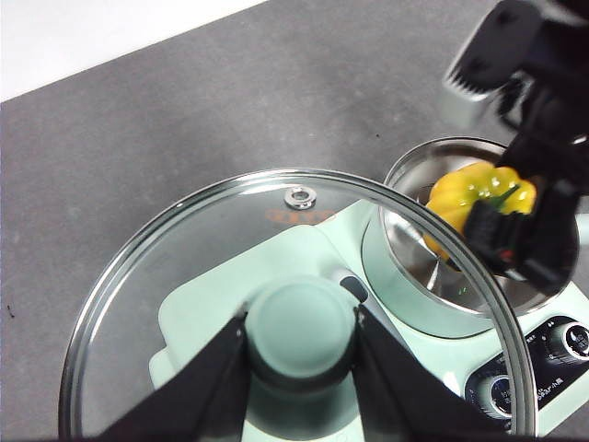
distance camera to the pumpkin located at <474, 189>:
0.302 meters
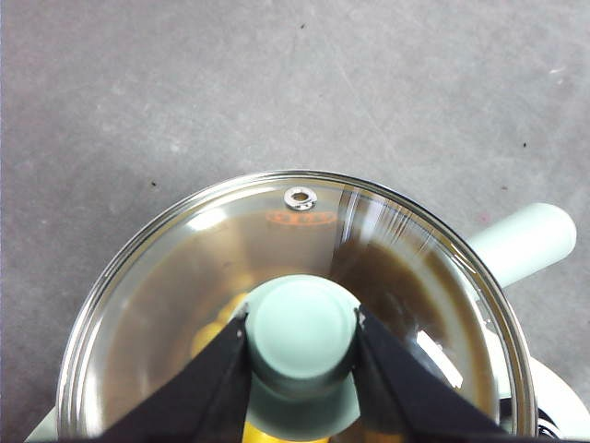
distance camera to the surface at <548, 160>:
0.372 meters
